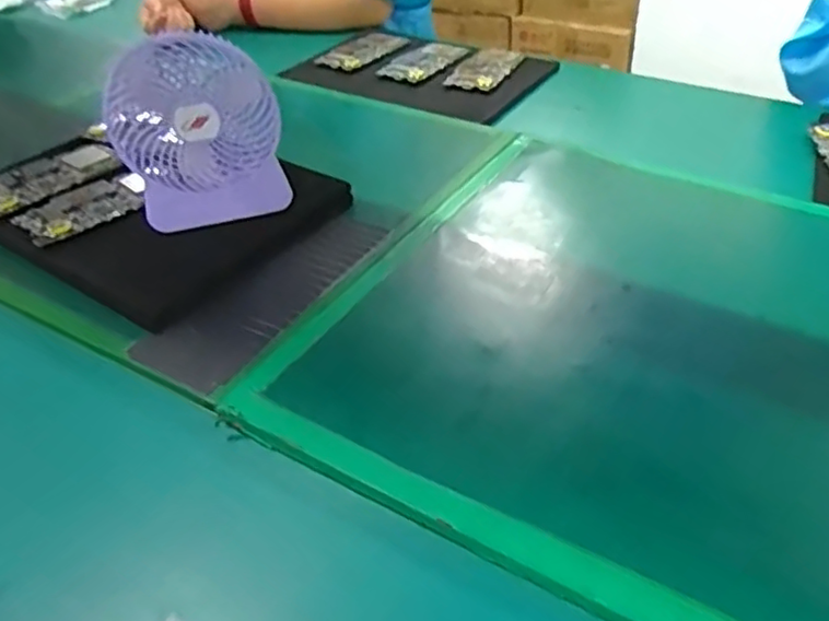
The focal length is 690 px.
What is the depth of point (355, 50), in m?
1.071
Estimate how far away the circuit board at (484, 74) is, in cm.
99.6
